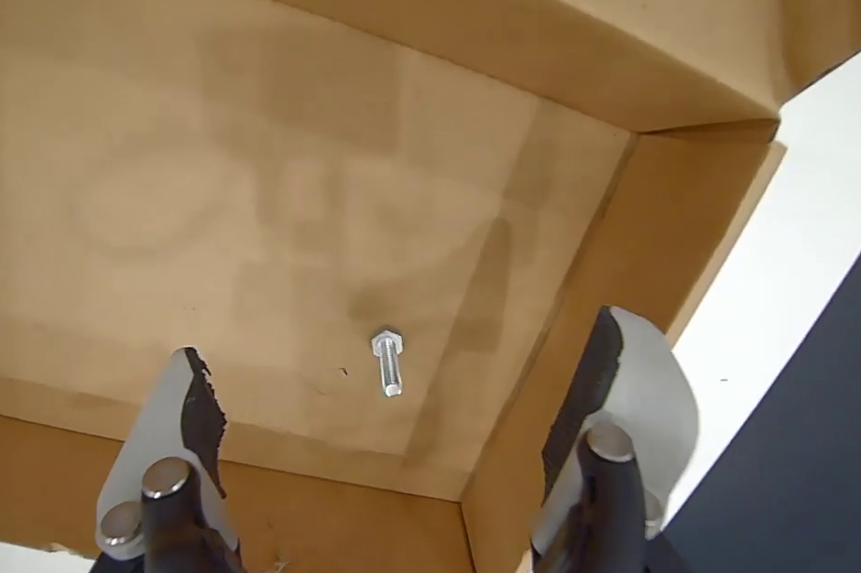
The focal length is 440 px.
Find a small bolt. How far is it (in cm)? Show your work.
Pixel: (386, 361)
Edge pixels: (383, 329), (399, 394)
Size in the image = √((399 − 383)² + (394 − 329)²) = 67 px
Actual size ≈ 3.1 cm
Depth = focal length × actual size / size in the image = 440 × 3.1 / 67 = 20.4 cm
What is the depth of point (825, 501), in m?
0.640
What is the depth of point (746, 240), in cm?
19.1
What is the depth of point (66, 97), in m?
0.153
